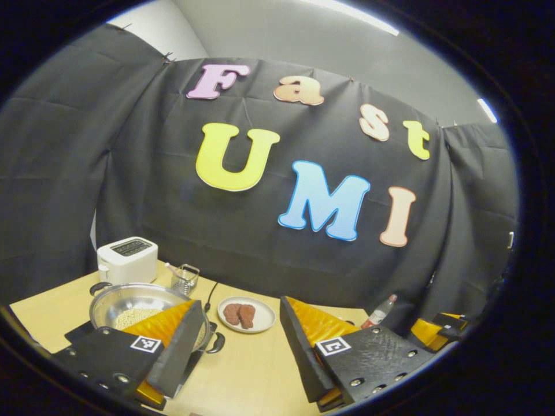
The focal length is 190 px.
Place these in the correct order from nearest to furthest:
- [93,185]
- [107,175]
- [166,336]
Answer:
1. [166,336]
2. [93,185]
3. [107,175]

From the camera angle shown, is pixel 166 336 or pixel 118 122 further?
pixel 118 122

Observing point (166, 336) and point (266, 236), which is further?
point (266, 236)

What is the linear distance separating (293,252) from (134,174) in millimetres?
850

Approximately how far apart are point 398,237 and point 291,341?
0.940m

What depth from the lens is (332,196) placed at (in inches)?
29.81

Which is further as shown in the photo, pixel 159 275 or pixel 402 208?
pixel 402 208

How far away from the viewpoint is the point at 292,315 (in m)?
0.114

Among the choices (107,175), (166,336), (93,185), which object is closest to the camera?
(166,336)

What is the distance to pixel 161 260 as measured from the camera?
72.7 centimetres

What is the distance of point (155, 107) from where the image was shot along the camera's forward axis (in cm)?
64.6

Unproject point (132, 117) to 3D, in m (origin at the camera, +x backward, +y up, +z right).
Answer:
(-0.633, 0.567, -0.726)

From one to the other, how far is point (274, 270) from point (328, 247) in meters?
0.266

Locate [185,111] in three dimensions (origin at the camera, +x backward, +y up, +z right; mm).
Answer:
(-671, 522, -402)

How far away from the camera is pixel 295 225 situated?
2.502 ft

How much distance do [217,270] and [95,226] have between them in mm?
796

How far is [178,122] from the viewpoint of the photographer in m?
0.674

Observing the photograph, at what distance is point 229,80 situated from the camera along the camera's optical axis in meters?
0.682

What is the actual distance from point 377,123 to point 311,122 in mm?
378

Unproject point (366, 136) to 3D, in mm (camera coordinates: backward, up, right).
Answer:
(-748, 381, 438)

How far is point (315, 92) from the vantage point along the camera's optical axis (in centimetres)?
70.7

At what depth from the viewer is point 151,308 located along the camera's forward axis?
1.085 ft

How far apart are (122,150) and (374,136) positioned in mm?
1259
